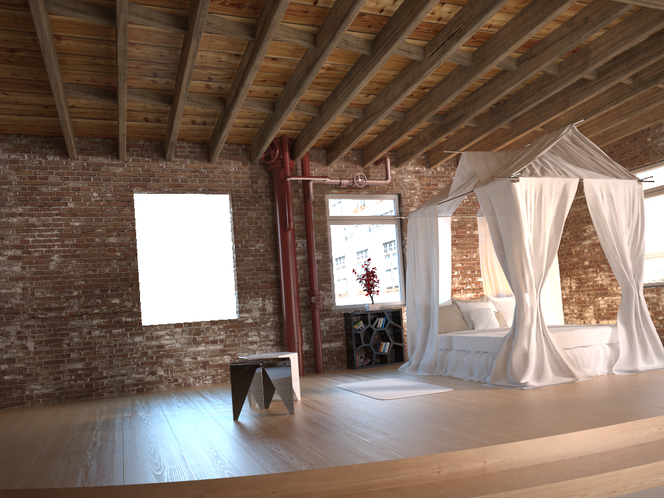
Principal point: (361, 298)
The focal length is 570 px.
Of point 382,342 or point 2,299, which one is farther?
point 382,342

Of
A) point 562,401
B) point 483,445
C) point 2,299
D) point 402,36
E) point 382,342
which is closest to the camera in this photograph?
point 483,445

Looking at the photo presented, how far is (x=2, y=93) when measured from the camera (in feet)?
19.8

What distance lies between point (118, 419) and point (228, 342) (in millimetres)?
2594

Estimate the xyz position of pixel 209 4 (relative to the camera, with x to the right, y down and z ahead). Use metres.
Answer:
(-1.28, -2.47, 4.82)

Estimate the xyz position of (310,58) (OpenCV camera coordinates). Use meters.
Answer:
(-0.50, -2.36, 5.62)

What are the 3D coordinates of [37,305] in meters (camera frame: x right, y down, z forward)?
(-4.03, 0.09, 7.14)

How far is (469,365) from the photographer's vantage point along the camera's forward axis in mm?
6496

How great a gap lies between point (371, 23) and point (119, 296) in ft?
15.3

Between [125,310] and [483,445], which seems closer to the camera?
[483,445]

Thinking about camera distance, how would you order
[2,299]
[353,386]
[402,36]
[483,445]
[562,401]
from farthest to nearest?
[2,299]
[353,386]
[402,36]
[562,401]
[483,445]

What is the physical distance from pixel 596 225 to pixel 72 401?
656 centimetres

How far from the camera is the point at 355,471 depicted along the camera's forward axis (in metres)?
3.32

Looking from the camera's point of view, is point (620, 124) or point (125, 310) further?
point (620, 124)

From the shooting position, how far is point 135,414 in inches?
226

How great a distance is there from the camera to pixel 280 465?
342 centimetres

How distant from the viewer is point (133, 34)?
5143mm

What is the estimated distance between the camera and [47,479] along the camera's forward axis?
11.4ft

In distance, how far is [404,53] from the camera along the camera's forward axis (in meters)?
5.73

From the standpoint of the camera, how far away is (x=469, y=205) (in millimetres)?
9673

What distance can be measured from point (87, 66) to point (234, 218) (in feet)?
9.48

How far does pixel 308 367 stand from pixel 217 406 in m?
2.67

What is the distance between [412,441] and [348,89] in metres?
4.14
